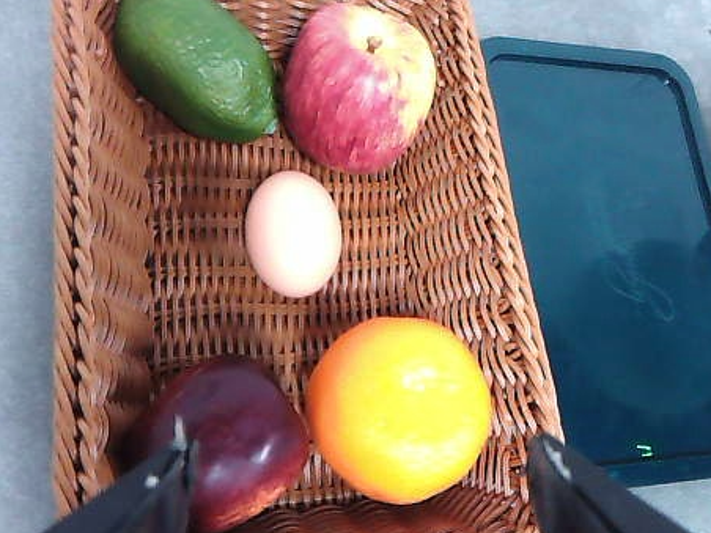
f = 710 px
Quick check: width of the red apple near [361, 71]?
It measures about 6.6 cm.
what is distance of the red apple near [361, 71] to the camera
Depth: 31.1 cm.
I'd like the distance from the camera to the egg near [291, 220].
It's about 31.4 cm away.
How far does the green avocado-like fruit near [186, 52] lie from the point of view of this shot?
The depth is 31.1 cm.
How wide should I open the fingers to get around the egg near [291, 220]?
My estimate is 4.2 cm.
